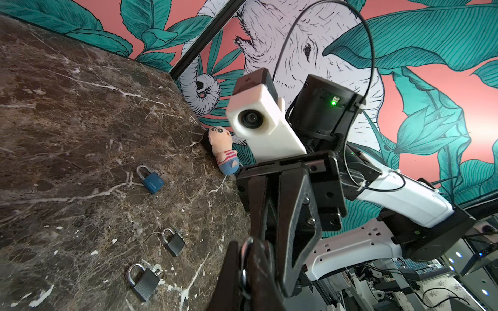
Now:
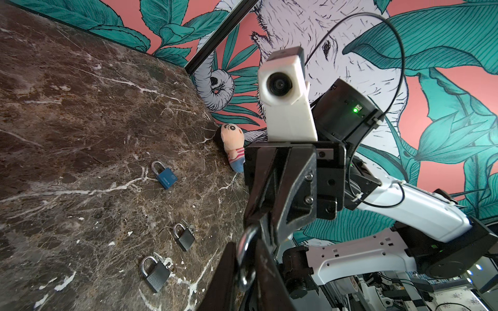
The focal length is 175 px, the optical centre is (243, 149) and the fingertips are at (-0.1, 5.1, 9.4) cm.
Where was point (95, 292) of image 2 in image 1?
[76, 306]
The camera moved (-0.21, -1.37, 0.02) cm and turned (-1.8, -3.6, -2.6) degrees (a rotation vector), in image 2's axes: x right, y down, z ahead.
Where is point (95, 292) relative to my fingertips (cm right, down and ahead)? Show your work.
Match in image 1: (76, 306)
Lens distortion: small
Corrected for the turn = (76, 306) rotated by (1.8, 3.6, 2.6) degrees = (94, 281)
Disparity in y = 281 - 292 = -11 px
Pixels from centre = 281 - 149 = 132 px
Depth = (focal length * move down - pixels from centre * move ahead) / disparity = (175 * (-1.37) - 132 * 0.02) / (-11) = (-239.75 - 2.64) / (-11) = -242.39 / (-11) = 22.0 cm
Right of the camera ~ -18.7 cm
Down from the camera ~ 16.8 cm
Offset = (right, down, depth) - fingertips = (-18.7, 16.8, 22.0) - (-0.1, 5.1, 9.4) = (-18.6, 11.7, 12.6) cm
Between the fingers? no
